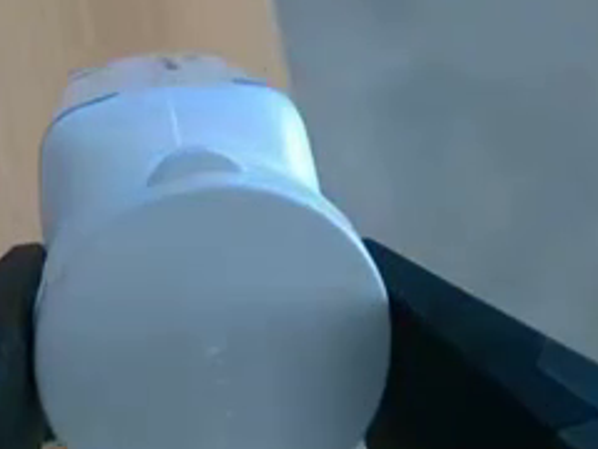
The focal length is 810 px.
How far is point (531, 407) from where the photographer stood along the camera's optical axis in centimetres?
7.0

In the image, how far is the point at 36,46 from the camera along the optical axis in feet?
0.725

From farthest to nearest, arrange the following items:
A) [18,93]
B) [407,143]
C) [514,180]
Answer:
[514,180], [407,143], [18,93]

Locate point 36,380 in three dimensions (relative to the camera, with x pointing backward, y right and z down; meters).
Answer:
(-0.089, -0.030, 0.018)

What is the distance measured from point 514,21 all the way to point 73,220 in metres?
1.595

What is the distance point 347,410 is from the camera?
9.1cm

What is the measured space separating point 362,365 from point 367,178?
4.529 feet

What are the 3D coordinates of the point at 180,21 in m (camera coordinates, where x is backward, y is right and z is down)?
(-0.243, -0.036, -0.062)

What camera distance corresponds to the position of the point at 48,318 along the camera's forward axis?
8.1 centimetres

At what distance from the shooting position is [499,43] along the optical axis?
1.570 meters

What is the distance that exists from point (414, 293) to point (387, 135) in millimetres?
1396

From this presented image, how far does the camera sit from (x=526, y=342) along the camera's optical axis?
0.083 meters

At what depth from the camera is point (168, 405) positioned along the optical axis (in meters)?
0.085

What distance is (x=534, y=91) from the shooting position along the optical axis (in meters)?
1.621

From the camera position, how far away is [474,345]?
0.081 m

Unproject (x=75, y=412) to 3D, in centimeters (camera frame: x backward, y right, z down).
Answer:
(-8.3, -2.3, 2.0)

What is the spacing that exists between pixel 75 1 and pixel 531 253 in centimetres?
152.4

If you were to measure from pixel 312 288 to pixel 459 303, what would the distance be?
1.6 cm

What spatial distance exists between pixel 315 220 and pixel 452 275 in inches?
59.83

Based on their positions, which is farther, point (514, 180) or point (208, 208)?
point (514, 180)

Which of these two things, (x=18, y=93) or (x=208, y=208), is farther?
(x=18, y=93)

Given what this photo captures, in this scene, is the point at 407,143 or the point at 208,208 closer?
the point at 208,208

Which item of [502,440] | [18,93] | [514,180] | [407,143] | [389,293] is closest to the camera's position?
[502,440]
